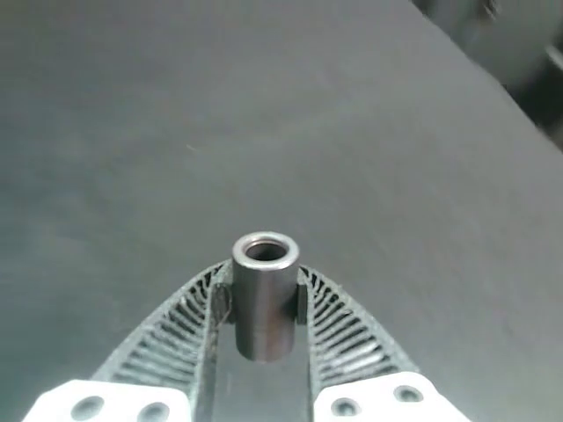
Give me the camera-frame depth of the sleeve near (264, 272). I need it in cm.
11.3

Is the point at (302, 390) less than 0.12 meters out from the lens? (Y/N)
N.

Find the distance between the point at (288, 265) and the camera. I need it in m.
0.116

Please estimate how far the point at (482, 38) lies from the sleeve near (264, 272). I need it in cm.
69.5

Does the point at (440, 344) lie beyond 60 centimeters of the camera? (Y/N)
N.

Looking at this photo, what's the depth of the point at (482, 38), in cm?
65.2

